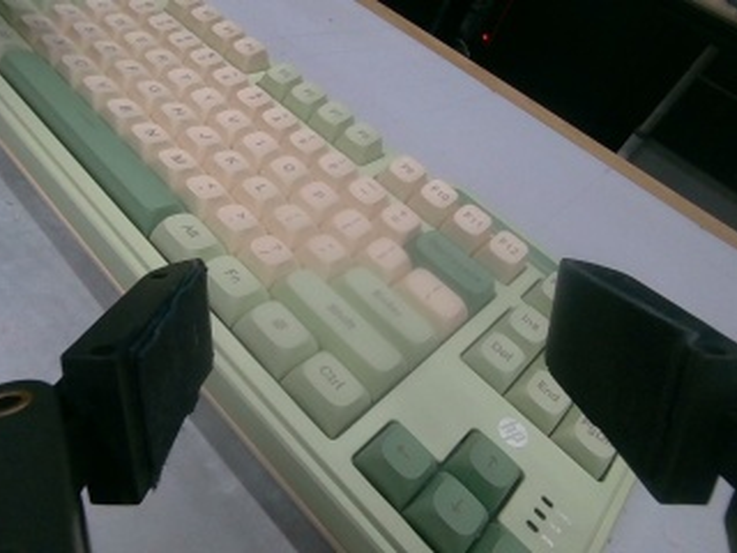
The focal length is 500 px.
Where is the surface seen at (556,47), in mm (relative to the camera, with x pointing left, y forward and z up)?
(-606, 1654, 745)

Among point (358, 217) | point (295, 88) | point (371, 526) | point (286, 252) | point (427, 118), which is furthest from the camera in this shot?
point (427, 118)

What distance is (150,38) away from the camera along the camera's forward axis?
244mm

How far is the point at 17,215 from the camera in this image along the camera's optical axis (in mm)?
182

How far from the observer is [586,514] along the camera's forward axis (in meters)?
0.151

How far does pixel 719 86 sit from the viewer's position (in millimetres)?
1341

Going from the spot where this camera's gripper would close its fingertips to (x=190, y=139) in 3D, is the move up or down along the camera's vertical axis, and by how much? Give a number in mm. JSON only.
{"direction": "up", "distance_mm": 63}

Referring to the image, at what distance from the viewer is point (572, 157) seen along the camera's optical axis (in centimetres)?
40.1

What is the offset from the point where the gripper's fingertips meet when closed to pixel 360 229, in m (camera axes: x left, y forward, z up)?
(0.006, 0.083, 0.025)

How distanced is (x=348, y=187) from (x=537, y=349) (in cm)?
9.7

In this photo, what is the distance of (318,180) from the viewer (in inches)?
8.41

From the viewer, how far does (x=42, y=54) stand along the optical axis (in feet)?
0.703

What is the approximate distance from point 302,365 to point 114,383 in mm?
87

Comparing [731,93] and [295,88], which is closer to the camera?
[295,88]

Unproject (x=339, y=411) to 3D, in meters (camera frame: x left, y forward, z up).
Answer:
(0.008, 0.142, -0.038)

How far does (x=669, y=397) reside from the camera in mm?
74

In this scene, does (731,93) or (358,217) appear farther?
(731,93)

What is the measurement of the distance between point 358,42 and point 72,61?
26.5 centimetres

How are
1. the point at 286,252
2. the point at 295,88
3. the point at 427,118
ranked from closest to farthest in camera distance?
the point at 286,252 → the point at 295,88 → the point at 427,118

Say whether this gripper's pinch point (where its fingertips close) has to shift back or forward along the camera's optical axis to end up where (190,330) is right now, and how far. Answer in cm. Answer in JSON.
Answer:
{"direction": "back", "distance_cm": 2.6}

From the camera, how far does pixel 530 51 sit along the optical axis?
172.5 cm

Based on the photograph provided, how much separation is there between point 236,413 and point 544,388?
101 millimetres

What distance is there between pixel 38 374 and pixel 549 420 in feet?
0.529

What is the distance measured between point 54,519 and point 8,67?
226 mm

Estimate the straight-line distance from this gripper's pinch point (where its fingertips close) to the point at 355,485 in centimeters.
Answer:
5.5

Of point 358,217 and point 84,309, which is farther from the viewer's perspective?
point 358,217

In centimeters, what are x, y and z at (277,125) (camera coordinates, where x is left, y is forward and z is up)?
(4.1, 22.4, 6.8)
